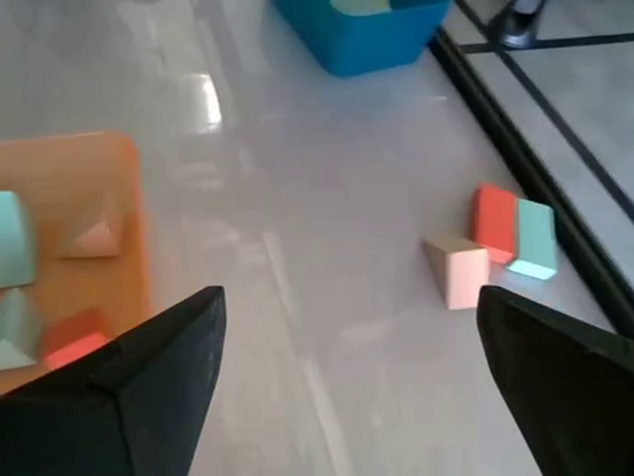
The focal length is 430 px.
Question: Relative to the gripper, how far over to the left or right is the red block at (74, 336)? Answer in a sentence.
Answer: My estimate is 13.6 cm to the left.

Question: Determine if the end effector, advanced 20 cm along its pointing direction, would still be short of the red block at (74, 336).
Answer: no

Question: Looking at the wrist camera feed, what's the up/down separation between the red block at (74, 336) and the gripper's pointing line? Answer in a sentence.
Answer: That's 7.4 cm down, gripper frame.

